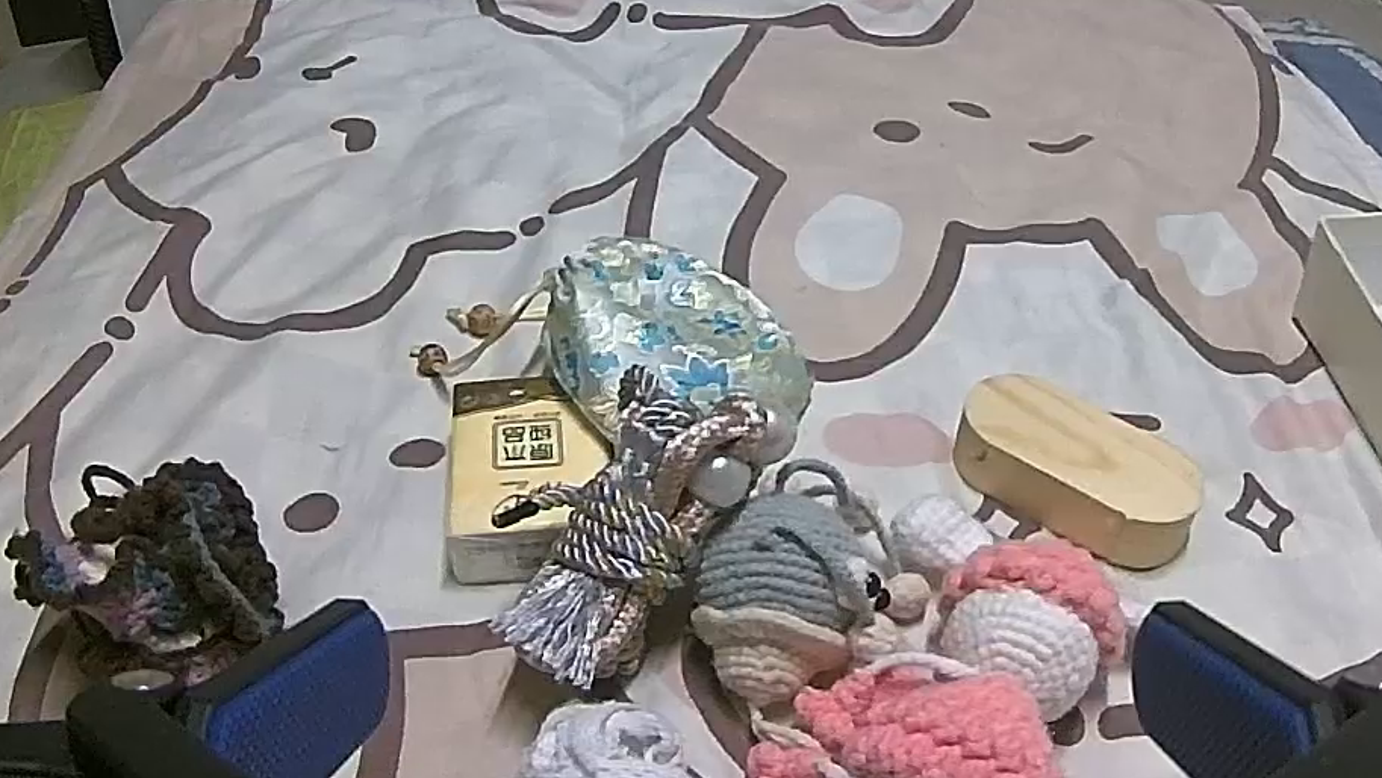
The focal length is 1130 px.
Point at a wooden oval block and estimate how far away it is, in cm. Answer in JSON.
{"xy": [1072, 471], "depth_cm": 37.0}
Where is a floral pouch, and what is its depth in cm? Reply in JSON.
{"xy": [678, 336], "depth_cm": 38.8}
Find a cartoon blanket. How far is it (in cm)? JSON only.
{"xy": [398, 152], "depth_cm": 54.1}
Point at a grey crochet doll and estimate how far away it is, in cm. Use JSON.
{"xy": [787, 585], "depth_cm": 30.6}
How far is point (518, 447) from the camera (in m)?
0.36
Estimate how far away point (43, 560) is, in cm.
25.2
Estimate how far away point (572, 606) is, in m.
0.30
